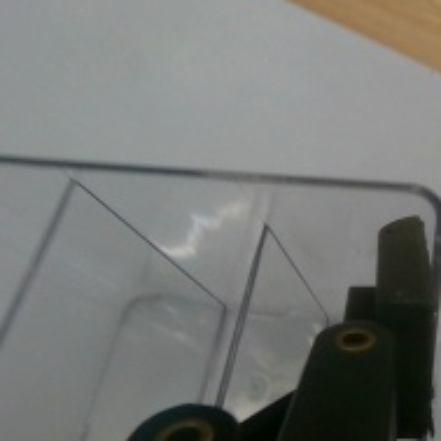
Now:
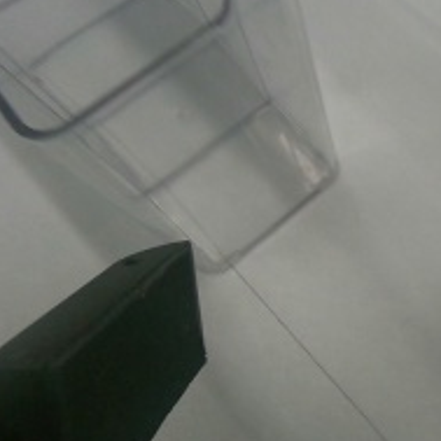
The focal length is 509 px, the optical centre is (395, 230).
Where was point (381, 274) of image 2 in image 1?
out of view
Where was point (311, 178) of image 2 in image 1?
out of view
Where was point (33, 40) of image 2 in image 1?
out of view
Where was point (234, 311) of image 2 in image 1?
out of view
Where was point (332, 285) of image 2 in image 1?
out of view
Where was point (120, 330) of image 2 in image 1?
on the gripper
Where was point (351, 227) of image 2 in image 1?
out of view
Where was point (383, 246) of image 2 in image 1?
out of view
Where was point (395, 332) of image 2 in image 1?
out of view
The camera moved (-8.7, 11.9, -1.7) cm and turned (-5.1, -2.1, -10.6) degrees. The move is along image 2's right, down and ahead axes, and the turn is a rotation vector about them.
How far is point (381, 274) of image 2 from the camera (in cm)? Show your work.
Match in image 1: out of view, so can't triangulate
Depth by eye ~ 16.8 cm
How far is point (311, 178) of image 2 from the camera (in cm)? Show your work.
Match in image 1: out of view, so can't triangulate
Depth by eye ~ 18.2 cm
